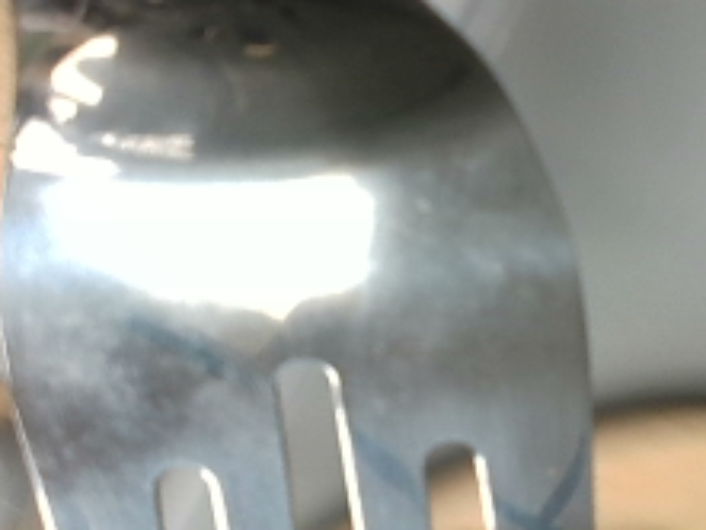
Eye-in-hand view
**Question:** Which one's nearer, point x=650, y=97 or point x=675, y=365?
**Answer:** Point x=650, y=97.

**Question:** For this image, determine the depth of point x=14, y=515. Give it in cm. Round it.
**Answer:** 31 centimeters.

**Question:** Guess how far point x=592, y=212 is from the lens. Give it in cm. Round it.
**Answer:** 19 centimeters.

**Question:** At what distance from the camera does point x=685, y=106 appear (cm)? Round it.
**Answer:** 17 centimeters.

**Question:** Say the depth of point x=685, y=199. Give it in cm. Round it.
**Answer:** 18 centimeters.

